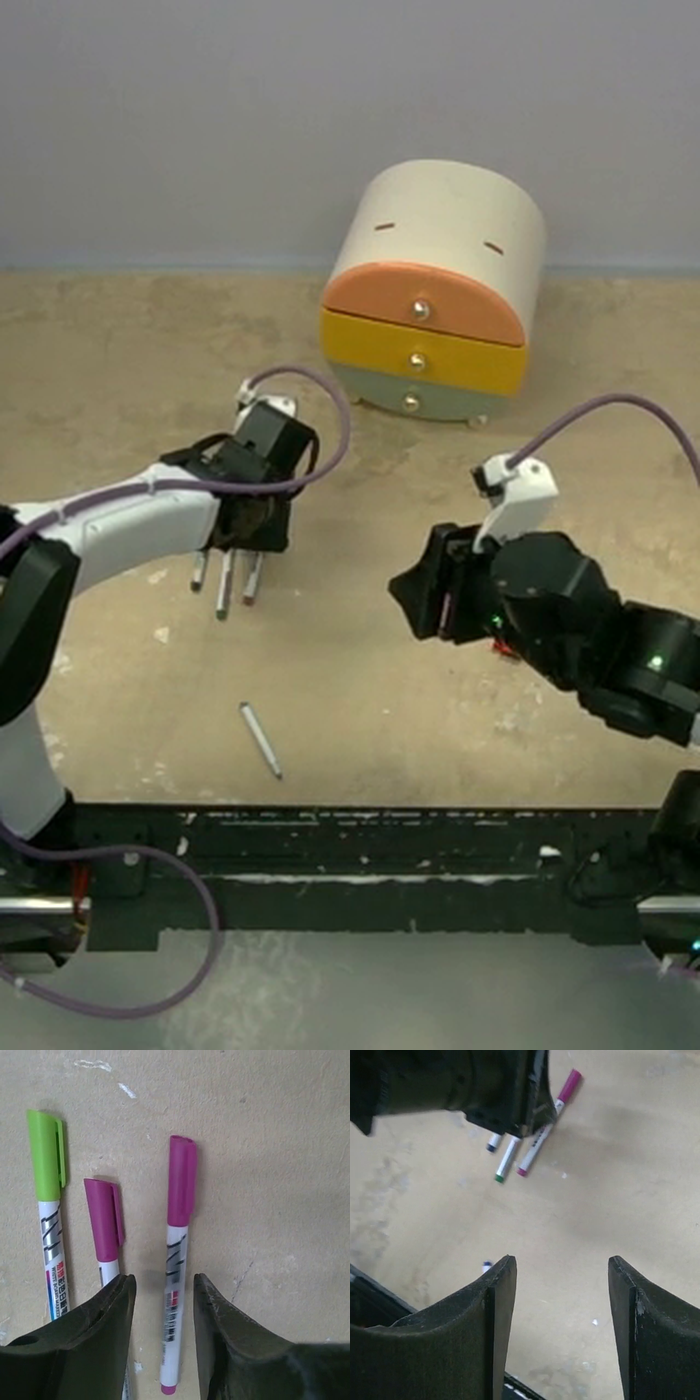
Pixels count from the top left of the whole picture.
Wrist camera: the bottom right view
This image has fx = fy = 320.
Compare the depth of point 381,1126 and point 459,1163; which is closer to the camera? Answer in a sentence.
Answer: Measured from the camera, the closer of point 381,1126 and point 459,1163 is point 459,1163.
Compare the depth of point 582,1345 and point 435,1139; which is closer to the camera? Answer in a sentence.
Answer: Measured from the camera, the closer of point 582,1345 and point 435,1139 is point 582,1345.
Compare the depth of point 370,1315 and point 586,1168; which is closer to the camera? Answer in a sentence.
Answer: Measured from the camera, the closer of point 370,1315 and point 586,1168 is point 586,1168.
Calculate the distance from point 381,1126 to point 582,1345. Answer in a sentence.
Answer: The straight-line distance between point 381,1126 and point 582,1345 is 46.4 cm.
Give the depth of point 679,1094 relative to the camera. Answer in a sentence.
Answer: The distance between the lens and point 679,1094 is 31.1 cm.
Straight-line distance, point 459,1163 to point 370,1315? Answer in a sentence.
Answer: The vector from point 459,1163 to point 370,1315 has a length of 24.4 cm.
